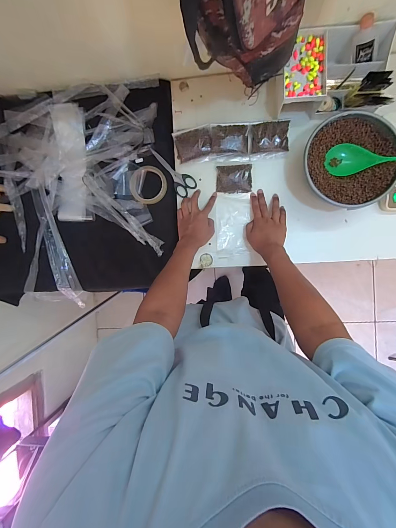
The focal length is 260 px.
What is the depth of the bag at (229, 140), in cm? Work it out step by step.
Endpoints: (211, 140), (248, 140)
Physical span ≈ 9.3 cm
Apparent span = 248 − 211 = 37 px
Distance from the camera = focal length × physical span / apparent span = 260 × 9.3 / 37 = 65.4 cm
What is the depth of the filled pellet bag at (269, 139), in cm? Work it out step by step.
Endpoints: (249, 139), (288, 139)
Physical span ≈ 9.6 cm
Apparent span = 288 − 249 = 39 px
Distance from the camera = focal length × physical span / apparent span = 260 × 9.6 / 39 = 64.0 cm
